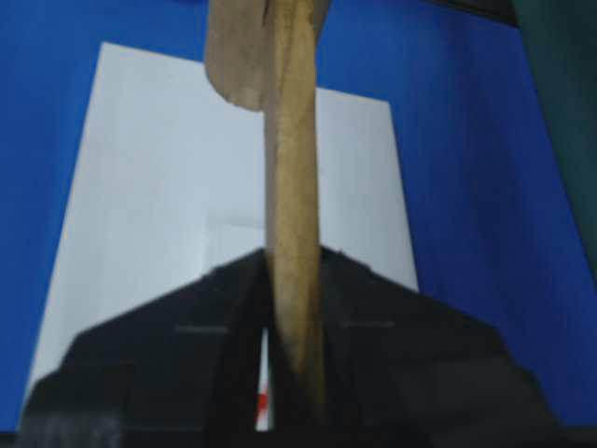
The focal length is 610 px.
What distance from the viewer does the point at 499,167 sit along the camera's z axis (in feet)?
1.55

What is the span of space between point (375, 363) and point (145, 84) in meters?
0.36

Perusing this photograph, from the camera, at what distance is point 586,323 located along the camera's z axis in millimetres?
418

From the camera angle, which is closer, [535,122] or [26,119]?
[26,119]

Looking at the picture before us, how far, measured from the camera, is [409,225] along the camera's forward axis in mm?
418

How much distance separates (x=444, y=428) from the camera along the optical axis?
2.57 inches

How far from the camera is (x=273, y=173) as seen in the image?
0.462ft

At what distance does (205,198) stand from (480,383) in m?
0.31

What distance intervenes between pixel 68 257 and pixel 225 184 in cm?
10.4

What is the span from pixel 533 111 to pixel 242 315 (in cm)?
48.7

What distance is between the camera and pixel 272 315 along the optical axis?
131 mm

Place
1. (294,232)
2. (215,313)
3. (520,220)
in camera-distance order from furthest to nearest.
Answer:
(520,220) > (294,232) > (215,313)

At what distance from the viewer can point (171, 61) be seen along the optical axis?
1.376 feet

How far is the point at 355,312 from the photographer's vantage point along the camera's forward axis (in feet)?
0.30

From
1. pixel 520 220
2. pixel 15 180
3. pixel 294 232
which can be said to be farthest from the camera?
pixel 520 220

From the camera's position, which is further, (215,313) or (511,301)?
(511,301)

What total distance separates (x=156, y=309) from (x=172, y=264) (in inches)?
9.95

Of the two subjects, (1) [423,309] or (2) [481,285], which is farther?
(2) [481,285]

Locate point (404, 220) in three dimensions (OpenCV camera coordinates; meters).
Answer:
(0.075, -0.008, 0.412)

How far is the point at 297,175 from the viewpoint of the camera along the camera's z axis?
0.14 m

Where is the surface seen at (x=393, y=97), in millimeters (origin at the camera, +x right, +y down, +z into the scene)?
(78, -107, 478)

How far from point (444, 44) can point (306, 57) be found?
42.7 centimetres

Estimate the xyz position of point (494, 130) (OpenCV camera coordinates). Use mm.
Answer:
(163, -84, 494)
